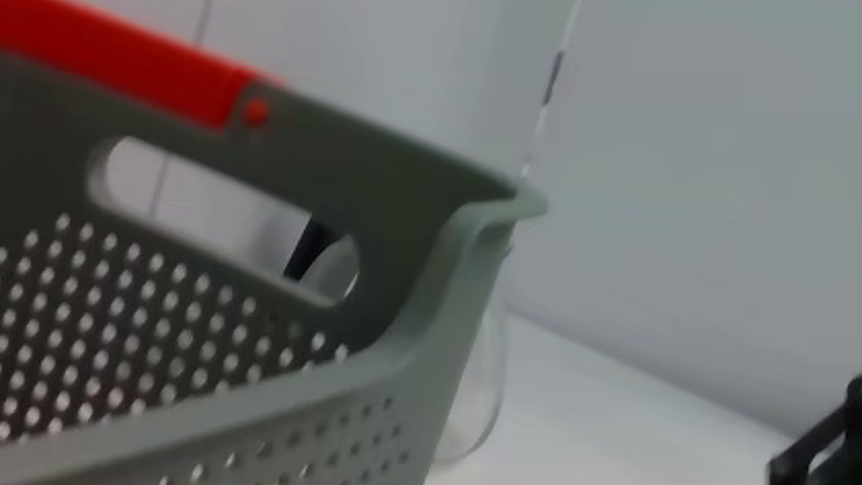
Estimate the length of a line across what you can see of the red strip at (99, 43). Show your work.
True span ≈ 2.4 cm
Edges: (86, 79), (109, 16)
Span in the image = √((109 - 86)² + (79 - 16)²) = 67 px
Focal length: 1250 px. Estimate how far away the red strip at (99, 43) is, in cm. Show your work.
Depth = focal length · true span / span in the image = 1250 · 2.4 / 67 = 44.8 cm
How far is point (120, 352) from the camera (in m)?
0.43
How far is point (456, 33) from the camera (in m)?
0.81
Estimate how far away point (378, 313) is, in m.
0.40
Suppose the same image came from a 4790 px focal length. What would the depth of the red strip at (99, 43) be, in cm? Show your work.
Depth = focal length · true span / span in the image = 4790 · 2.4 / 67 = 171.6 cm
